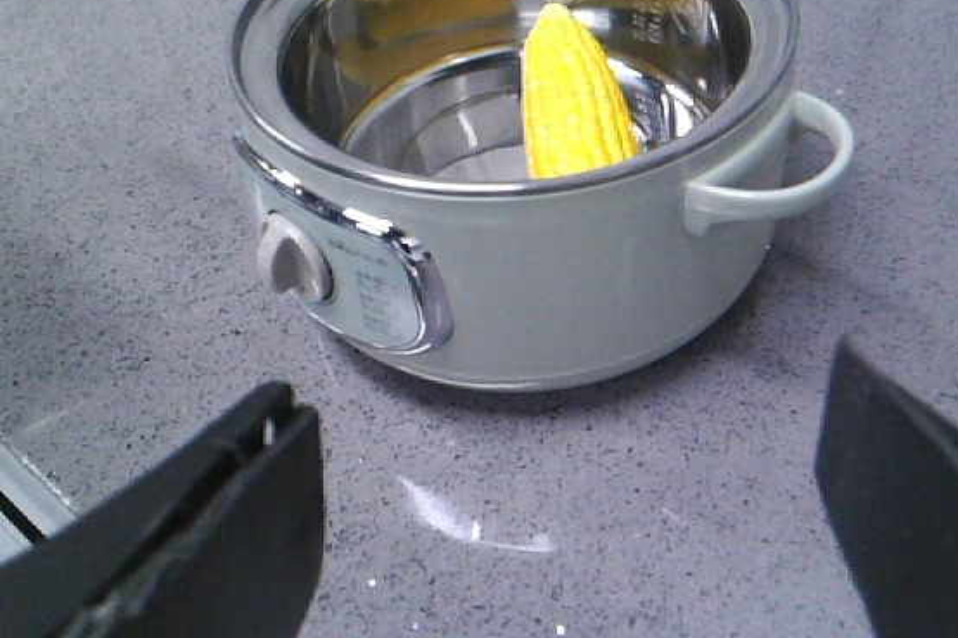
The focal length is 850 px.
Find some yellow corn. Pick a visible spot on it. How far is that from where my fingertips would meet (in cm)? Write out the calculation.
Where the fingertips would meet: pixel (569, 436), depth: about 11.7 cm
Yellow corn: pixel (566, 99), depth: about 38.2 cm
Forward = object depth - fingertip depth = 38.2 - 11.7 = 26.5 cm
Right of the fingertips: about 0.5 cm
Down from the fingertips: about -7.8 cm
Distance = sqrt(forward^2 + right^2 + down^2) = sqrt(26.5^2 + 0.5^2 + (-7.8)^2) = 27.6 cm
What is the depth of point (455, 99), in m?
0.47
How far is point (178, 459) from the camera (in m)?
0.09
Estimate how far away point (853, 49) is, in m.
0.56
